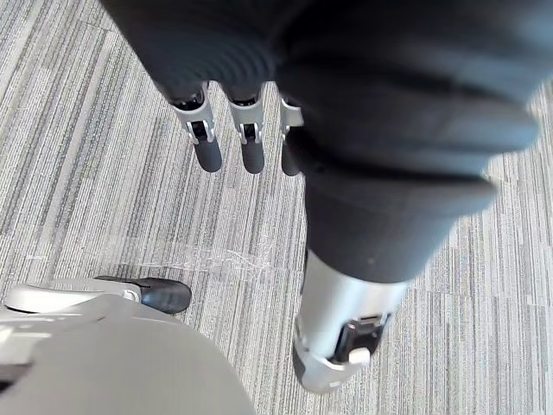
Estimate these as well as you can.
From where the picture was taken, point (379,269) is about 9 centimeters away.
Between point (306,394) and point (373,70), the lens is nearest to point (373,70).
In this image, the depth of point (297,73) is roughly 6 centimeters.
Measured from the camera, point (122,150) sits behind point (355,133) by 48 centimeters.
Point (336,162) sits 9 centimeters from the camera.
